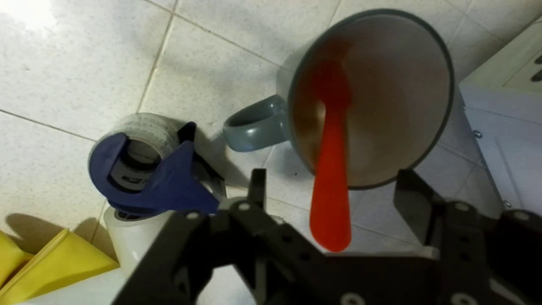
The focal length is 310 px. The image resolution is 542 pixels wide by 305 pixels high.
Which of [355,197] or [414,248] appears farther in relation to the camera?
[414,248]

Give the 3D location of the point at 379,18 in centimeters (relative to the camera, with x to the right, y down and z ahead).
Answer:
(5.0, -6.4, 14.7)

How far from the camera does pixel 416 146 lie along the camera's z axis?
0.627ft

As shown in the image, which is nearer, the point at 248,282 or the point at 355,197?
the point at 248,282

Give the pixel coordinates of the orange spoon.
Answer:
(331, 203)

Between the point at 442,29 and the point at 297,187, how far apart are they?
0.187 metres

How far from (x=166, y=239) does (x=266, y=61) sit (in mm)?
177

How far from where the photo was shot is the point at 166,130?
0.727 feet

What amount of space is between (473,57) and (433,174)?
0.117m

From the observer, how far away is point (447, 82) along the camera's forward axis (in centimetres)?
17.3

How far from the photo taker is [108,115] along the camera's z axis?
229mm

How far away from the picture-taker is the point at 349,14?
0.809 feet

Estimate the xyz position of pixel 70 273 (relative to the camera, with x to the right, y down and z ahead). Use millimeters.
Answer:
(-148, 88, 228)

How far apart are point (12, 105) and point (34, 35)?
5.1 centimetres

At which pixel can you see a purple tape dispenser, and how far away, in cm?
[169,182], 19.9 cm

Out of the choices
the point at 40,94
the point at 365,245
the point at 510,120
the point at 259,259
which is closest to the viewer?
the point at 259,259

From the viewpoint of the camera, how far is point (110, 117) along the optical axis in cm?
23.0

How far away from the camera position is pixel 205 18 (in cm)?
22.3

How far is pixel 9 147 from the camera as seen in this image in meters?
0.221
